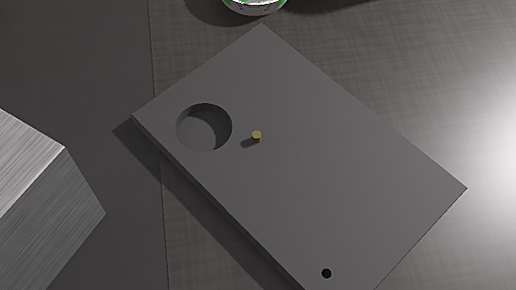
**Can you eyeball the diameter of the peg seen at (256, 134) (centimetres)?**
around 0.6 centimeters

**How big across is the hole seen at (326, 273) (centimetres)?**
around 0.6 centimeters

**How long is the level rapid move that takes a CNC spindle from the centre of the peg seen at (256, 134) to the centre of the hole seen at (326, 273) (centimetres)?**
around 9.6 centimeters

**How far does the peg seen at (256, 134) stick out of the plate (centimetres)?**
around 0.6 centimeters

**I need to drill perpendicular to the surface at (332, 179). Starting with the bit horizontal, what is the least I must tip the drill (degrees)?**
around 90°

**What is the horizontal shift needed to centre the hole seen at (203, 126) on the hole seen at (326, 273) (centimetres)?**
around 12.1 centimeters

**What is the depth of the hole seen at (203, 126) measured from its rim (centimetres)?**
around 1.0 centimeters

